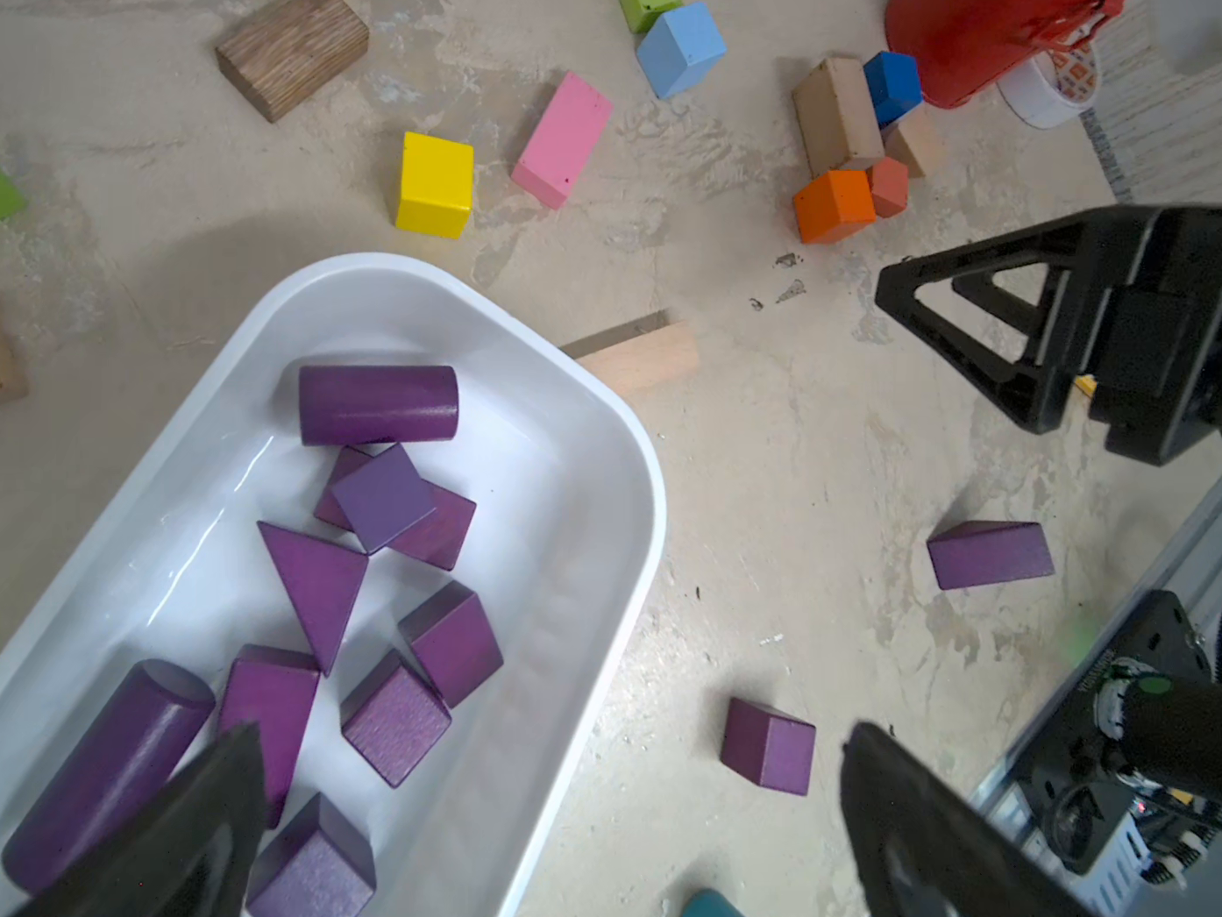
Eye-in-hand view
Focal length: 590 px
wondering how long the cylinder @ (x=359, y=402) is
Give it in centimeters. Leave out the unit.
5.8
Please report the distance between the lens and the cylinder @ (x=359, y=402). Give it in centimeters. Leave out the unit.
22.2
